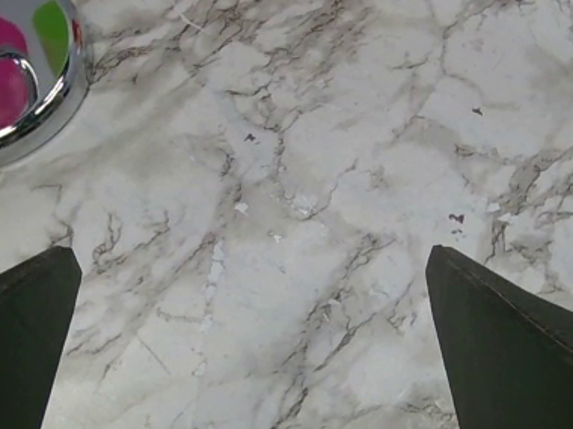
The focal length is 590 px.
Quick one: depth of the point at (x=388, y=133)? 38.1 cm
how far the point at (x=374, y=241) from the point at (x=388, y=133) 7.4 cm
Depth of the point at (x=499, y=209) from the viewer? 37.2 cm
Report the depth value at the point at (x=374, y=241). 35.7 cm
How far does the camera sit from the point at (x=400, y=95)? 39.1 cm
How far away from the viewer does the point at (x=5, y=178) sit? 34.6 cm
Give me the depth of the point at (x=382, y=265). 35.3 cm
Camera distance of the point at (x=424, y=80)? 39.7 cm
